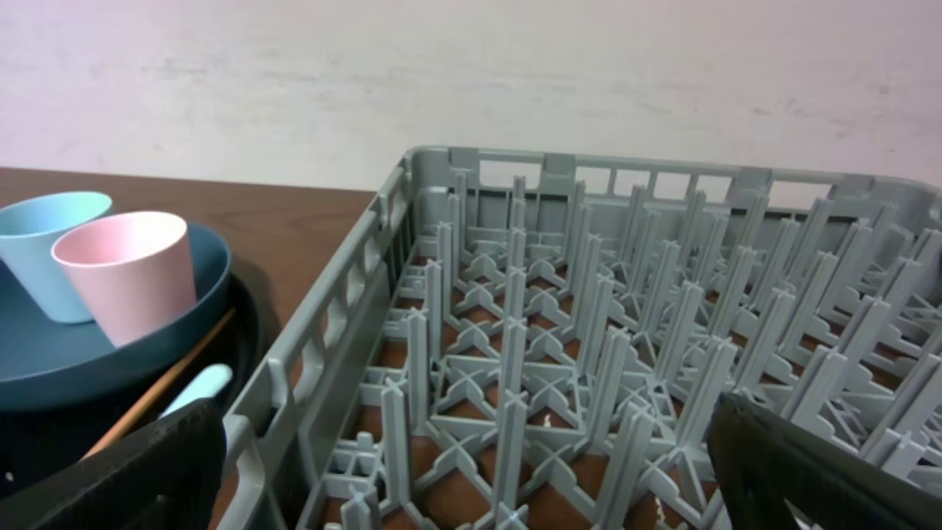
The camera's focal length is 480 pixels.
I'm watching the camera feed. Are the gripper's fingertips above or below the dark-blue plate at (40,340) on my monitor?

The gripper's fingertips appear below the dark-blue plate at (40,340) in the picture.

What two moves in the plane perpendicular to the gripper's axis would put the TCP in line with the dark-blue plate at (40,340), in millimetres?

It's 316 millimetres left and 126 millimetres down in the gripper's frame.

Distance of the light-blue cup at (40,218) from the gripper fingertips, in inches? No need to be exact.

16 inches away.

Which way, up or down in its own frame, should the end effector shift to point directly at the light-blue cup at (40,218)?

In gripper coordinates, pointing straight at the light-blue cup at (40,218) requires the gripper to move down.

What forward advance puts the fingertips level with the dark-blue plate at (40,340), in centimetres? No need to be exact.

22 centimetres or so.

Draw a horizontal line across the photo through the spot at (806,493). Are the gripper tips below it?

No.

